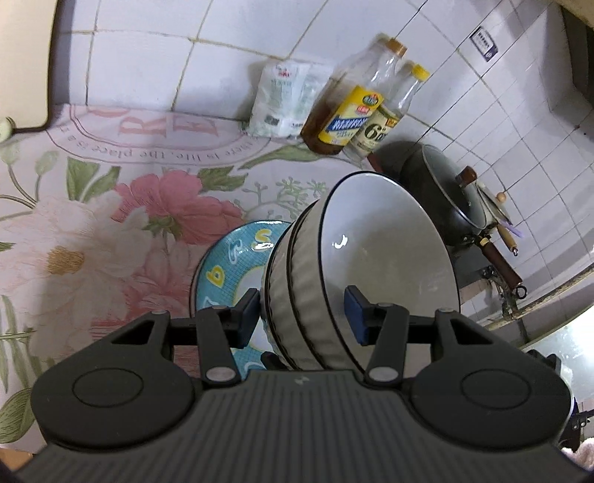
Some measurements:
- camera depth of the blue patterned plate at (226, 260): 0.27 metres
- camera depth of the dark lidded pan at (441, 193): 0.52 metres
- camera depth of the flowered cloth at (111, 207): 0.26 metres
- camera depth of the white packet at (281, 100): 0.40 metres
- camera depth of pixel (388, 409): 0.05 metres
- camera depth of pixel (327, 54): 0.39 metres
